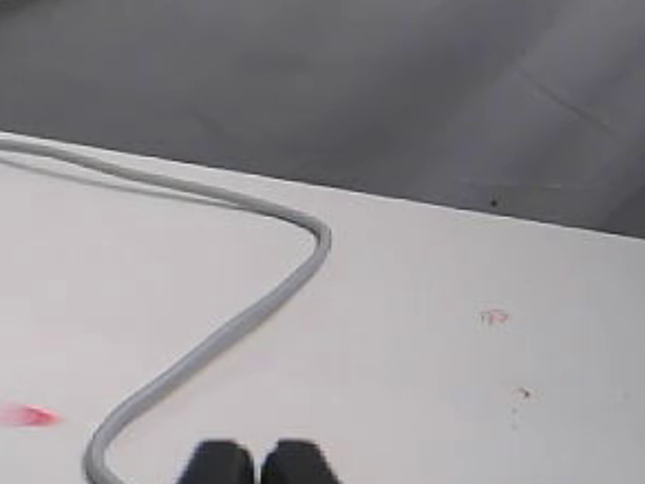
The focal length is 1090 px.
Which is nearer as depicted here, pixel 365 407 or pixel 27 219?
pixel 365 407

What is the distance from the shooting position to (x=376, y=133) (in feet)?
3.024

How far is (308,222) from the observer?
61.2cm

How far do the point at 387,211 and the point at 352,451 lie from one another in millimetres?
235

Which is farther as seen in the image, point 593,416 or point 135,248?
point 135,248

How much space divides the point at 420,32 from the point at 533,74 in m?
0.096

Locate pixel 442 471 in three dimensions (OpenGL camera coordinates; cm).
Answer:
(4.7, -9.1, -43.4)

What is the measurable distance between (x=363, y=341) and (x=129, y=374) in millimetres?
114

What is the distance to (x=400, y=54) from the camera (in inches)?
35.11

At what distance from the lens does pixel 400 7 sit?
2.876ft

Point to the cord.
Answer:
[199, 350]

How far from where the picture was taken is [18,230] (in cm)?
56.4

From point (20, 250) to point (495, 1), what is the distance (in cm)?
47.2

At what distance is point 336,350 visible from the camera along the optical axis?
502 millimetres

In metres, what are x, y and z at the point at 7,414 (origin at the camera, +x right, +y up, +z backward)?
(-0.125, -0.069, -0.425)

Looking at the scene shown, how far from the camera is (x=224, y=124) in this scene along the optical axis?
36.62 inches

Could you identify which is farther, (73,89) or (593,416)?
(73,89)

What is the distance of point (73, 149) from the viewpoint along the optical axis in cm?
66.6
